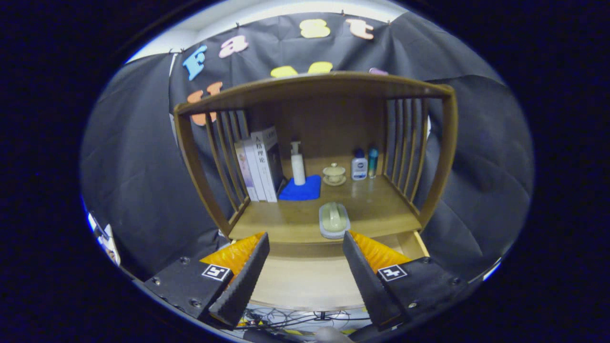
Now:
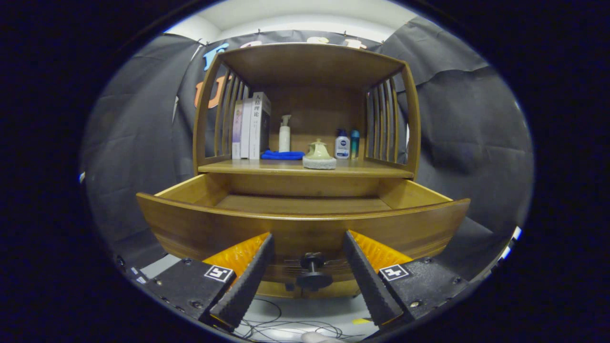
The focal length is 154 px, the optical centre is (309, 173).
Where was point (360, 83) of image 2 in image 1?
[379, 94]
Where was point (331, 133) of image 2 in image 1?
[347, 152]
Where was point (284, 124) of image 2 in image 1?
[294, 151]
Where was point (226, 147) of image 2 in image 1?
[241, 192]
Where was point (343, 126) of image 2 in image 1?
[360, 144]
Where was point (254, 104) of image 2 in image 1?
[256, 148]
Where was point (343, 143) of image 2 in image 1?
[360, 165]
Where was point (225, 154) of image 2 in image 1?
[242, 199]
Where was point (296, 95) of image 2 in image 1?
[302, 112]
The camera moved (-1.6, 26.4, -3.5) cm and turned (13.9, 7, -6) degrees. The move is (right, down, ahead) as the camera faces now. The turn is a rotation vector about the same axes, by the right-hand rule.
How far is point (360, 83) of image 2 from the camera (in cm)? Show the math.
Same point in image 1: (379, 94)
Lens distortion: too large to triangulate
Estimated depth: about 50.1 cm
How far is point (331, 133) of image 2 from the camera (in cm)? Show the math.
Same point in image 1: (347, 152)
Lens distortion: too large to triangulate
Estimated depth: about 63.2 cm
